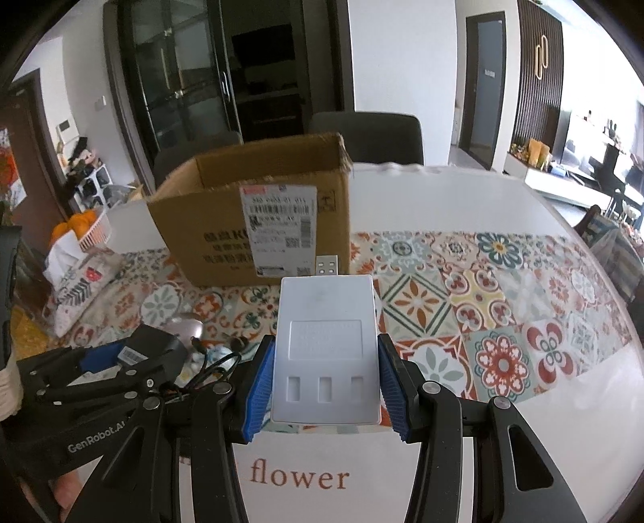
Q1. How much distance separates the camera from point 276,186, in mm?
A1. 215 millimetres

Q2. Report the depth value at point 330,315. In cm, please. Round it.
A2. 11 centimetres

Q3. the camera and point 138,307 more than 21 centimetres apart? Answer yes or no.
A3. yes

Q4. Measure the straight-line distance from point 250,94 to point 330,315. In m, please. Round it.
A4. 3.46 metres

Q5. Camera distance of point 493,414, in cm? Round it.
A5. 6 centimetres

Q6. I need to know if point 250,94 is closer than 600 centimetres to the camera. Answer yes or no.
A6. yes

